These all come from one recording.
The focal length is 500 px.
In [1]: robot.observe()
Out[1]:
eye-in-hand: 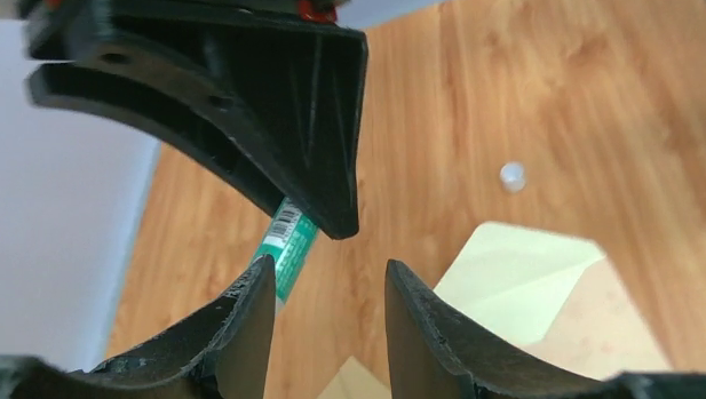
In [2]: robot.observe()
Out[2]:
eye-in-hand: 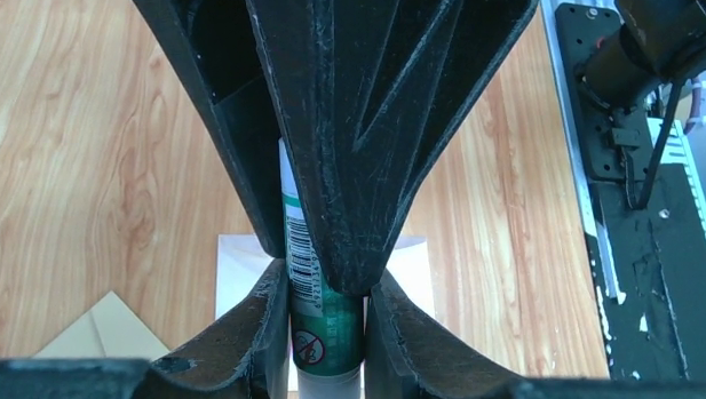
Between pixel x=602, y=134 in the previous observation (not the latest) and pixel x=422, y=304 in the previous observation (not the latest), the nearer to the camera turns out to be pixel x=422, y=304 in the previous observation (not the latest).
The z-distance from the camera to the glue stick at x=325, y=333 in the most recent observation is 11.9 centimetres.
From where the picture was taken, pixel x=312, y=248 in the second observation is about 11.2 centimetres away.
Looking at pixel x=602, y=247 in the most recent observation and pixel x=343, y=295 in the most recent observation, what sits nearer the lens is pixel x=343, y=295 in the most recent observation.
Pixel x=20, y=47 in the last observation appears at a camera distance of 39.1 centimetres.
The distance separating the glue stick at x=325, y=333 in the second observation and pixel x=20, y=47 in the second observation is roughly 41.0 centimetres.
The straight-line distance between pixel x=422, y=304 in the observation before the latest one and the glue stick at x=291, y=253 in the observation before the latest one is 8.9 centimetres.
